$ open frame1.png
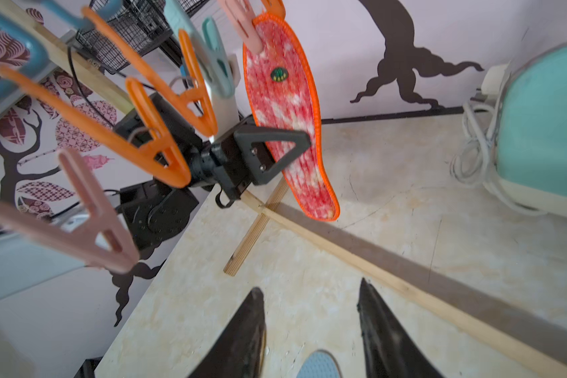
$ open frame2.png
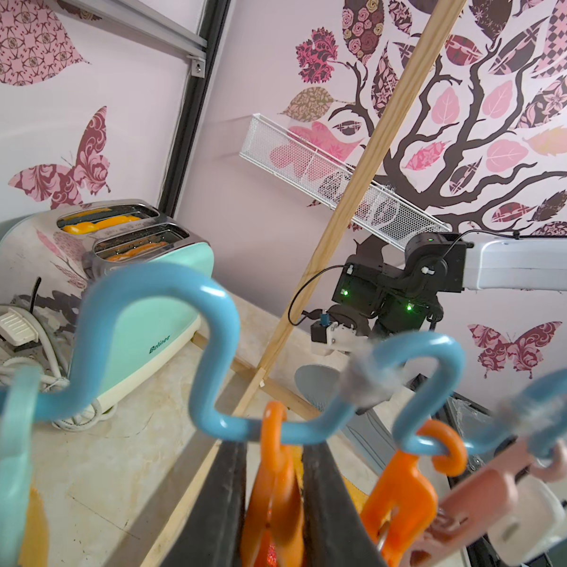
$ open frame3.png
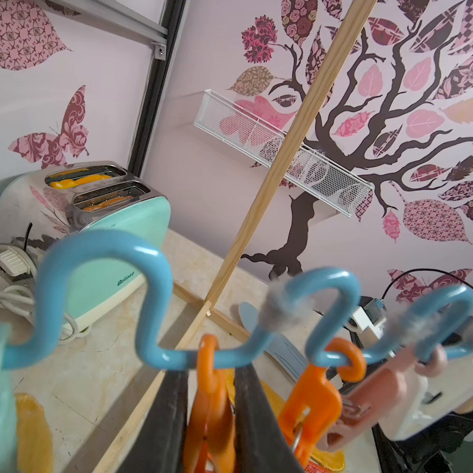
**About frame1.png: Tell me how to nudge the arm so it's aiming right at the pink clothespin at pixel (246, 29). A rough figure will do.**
To aim the arm at the pink clothespin at pixel (246, 29), jog it 0.05 meters to the left and 0.10 meters up.

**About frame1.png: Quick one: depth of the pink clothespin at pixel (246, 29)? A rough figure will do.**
The distance between the lens and the pink clothespin at pixel (246, 29) is 0.19 meters.

